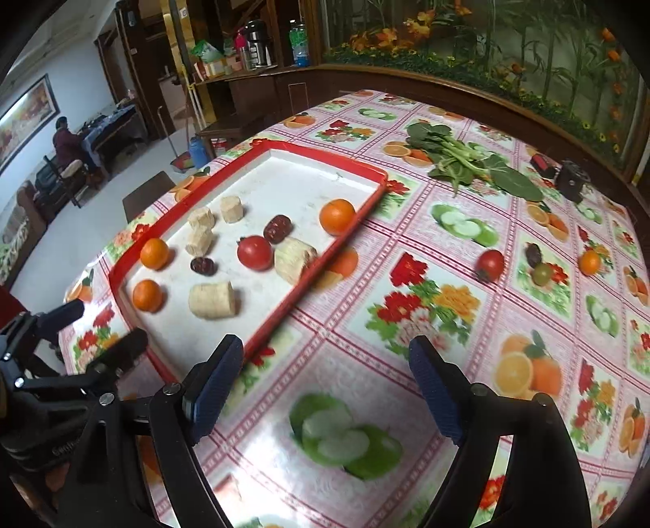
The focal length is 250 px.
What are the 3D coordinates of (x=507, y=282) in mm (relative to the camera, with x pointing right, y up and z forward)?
(186, -12, 202)

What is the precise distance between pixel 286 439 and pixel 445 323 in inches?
6.08

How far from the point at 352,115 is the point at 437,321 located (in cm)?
43.8

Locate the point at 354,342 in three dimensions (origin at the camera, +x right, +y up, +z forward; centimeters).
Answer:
(2.4, -5.6, 18.8)

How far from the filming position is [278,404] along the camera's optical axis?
16.3cm

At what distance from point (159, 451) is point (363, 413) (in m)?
0.145

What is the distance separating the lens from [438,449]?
131mm

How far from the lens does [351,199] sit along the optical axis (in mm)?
281

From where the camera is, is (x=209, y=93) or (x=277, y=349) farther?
(x=209, y=93)

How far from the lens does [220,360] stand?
0.286 feet

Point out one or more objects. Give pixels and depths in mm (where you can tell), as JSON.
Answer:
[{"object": "table", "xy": [403, 366]}, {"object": "loose tomato", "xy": [490, 265], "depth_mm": 188}]

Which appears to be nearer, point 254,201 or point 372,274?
point 372,274

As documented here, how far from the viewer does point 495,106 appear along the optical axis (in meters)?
0.721

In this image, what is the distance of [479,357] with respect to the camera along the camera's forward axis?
0.548 ft

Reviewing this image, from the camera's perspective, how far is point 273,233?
23.8cm

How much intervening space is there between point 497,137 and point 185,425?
2.026 feet

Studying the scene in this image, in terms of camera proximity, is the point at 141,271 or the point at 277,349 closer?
the point at 277,349

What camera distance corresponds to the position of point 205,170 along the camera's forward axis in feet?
1.132
